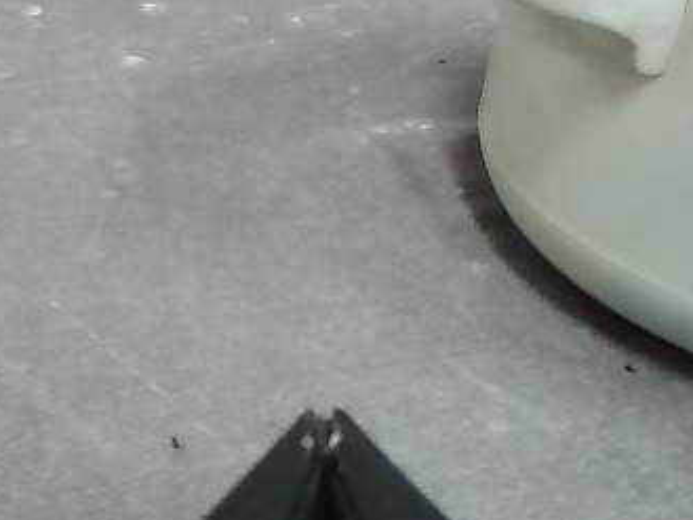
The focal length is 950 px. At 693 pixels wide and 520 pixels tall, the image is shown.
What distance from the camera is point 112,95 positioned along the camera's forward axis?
0.440 meters

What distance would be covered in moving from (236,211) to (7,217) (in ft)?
0.280

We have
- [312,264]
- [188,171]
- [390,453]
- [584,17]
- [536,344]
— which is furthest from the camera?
[188,171]

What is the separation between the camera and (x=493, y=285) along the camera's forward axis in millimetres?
342

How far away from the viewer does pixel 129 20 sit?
20.26 inches

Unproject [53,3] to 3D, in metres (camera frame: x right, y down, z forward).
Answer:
(-0.162, -0.143, 0.527)

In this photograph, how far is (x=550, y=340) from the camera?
1.050 feet

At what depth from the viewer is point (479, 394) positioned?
29.6cm

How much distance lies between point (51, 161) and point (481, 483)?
22.5 centimetres

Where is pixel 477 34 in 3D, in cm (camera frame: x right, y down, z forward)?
(7.2, -12.5, 53.0)

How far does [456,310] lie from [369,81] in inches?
7.09

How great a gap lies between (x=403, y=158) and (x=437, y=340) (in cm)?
12.0

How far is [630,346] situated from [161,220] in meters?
0.175

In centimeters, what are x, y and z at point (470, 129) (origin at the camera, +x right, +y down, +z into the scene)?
(5.7, -6.0, 43.8)

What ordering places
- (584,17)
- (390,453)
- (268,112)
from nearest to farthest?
(584,17), (390,453), (268,112)

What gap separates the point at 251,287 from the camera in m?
0.331

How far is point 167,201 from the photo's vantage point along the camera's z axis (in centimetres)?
37.1

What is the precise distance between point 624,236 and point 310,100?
205mm

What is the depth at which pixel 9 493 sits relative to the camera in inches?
9.91

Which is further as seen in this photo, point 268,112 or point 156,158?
point 268,112

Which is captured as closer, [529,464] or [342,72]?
[529,464]

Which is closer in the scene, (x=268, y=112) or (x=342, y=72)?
(x=268, y=112)

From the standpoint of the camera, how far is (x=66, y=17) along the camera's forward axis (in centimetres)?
51.1
